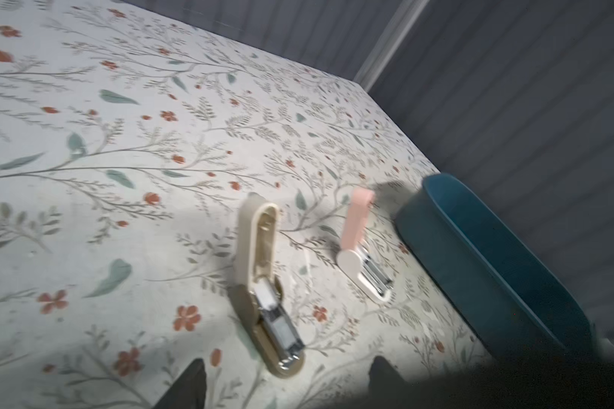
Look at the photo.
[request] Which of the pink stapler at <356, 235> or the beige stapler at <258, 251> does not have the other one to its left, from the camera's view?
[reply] The beige stapler
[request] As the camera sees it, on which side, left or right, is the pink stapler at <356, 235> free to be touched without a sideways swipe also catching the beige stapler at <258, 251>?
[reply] Right
